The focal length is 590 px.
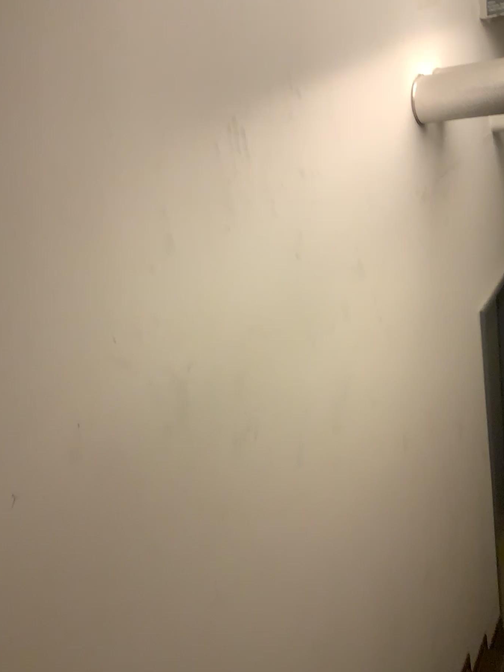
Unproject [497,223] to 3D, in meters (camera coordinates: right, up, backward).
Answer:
(1.18, 0.54, -2.83)

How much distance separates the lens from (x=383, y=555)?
1895 millimetres

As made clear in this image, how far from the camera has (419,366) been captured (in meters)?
2.04

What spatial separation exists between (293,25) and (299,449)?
952 millimetres

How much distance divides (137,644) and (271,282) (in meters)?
0.72

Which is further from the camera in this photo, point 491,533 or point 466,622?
point 491,533

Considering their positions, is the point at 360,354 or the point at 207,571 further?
the point at 360,354

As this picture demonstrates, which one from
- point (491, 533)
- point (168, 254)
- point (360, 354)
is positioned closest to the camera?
point (168, 254)

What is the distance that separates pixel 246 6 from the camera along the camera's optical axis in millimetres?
1121

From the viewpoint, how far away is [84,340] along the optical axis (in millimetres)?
877

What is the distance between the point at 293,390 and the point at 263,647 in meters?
0.57

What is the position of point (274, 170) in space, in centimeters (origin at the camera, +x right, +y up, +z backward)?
(5, 35, -124)

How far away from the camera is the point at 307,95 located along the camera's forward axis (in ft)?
4.37

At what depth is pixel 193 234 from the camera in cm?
105

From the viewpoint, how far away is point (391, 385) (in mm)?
1848

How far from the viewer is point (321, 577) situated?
5.11 ft

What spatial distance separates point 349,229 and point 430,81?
67cm

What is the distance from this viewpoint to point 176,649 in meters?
1.10

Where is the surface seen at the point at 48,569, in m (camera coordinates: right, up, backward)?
(-0.29, -0.33, -0.86)

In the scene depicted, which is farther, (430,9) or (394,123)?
(430,9)

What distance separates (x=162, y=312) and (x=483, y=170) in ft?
6.70

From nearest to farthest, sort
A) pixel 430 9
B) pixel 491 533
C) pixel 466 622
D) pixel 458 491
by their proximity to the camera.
pixel 430 9, pixel 458 491, pixel 466 622, pixel 491 533

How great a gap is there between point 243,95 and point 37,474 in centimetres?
78
